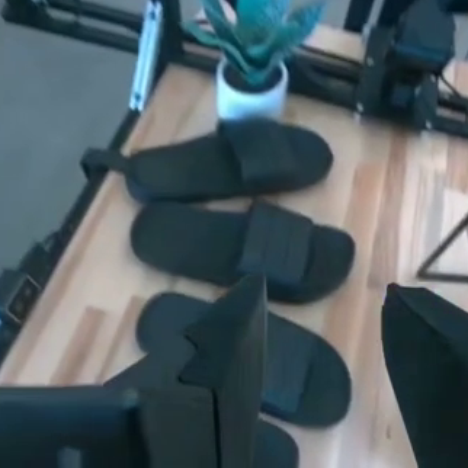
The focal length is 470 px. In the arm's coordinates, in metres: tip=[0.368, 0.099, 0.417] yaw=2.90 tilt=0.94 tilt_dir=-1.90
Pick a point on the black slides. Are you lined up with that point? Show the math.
Black slides: at (250, 241)
Going straight down, the gripper lands at: (239, 458)
Error right in the picture ≈ 0.000 m
Error up in the picture ≈ 0.209 m
Picture right, in the arm's axes = (cos(yaw), sin(yaw)) = (cos(2.90), sin(2.90)) = (-0.971, 0.239)
Picture up, in the arm's axes = (-sin(yaw), cos(yaw)) = (-0.239, -0.971)
Move = error right * picture right + error up * picture up = 0.000 * (-0.971, 0.239) + 0.209 * (-0.239, -0.971) = (-0.050, -0.203) m
Target = tip + move = (0.368, 0.099) + (-0.050, -0.203) = (0.318, -0.104) m
Distance to move = sqrt((-0.050)^2 + (-0.203)^2) = 0.209 m
Lined up (within 0.02 m)? 0.209 >= 0.02, so no
